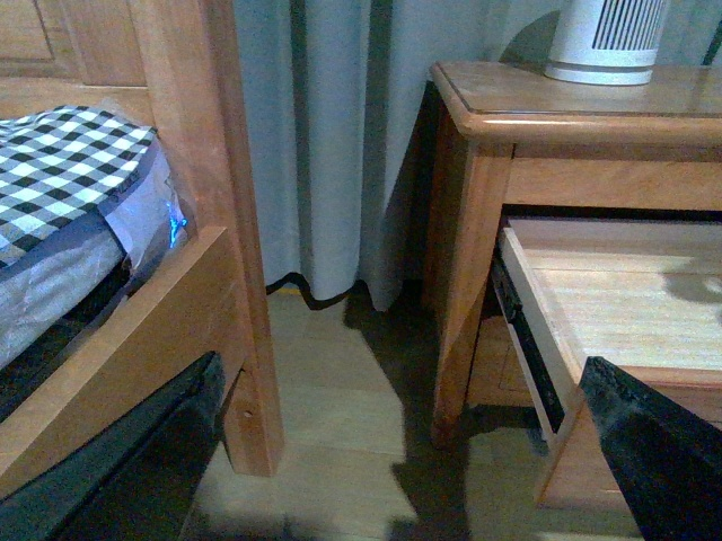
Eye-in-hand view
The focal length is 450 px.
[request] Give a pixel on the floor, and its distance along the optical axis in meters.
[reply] <327, 428>, 0.701 m
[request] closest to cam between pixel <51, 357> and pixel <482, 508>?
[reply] Pixel <51, 357>.
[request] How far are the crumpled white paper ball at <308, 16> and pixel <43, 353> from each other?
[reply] No crumpled white paper ball in view, so I can't say.
